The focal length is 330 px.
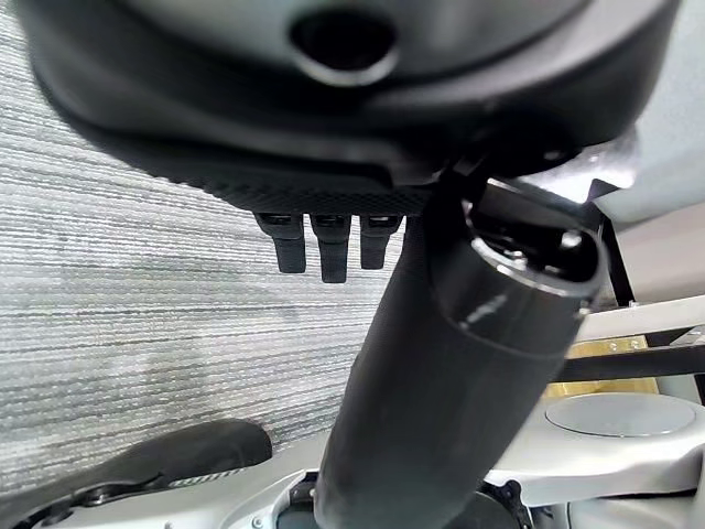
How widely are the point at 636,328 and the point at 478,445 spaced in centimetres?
55.3

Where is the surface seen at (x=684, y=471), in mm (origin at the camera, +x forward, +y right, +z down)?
(158, 152, 93)

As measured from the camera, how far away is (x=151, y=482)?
197 millimetres

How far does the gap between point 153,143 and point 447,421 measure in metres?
0.067

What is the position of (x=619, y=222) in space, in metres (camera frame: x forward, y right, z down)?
(0.642, 0.483, -0.108)

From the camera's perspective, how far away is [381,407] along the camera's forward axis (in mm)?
67

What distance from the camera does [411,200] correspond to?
0.226 ft

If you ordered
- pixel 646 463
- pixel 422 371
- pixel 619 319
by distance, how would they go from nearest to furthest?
pixel 422 371, pixel 646 463, pixel 619 319

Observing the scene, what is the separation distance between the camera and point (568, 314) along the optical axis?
53 mm

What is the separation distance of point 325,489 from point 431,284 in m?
0.069

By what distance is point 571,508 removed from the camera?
0.169m

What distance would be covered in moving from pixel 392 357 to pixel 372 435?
1.9cm

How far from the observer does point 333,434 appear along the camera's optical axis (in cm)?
8.3

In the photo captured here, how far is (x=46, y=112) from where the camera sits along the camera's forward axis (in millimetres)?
231

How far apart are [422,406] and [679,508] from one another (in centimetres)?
18.4

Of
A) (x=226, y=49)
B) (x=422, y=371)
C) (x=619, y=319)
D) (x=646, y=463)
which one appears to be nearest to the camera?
(x=226, y=49)

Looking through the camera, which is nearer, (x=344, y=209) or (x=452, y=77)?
(x=452, y=77)

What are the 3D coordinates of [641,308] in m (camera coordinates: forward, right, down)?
(0.508, 0.416, 0.045)

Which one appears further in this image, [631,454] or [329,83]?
[631,454]

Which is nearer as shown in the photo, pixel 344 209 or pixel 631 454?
pixel 344 209

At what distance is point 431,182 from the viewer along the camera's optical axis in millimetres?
60

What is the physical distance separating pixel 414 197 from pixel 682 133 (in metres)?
0.601

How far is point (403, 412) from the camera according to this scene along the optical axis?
0.211 ft
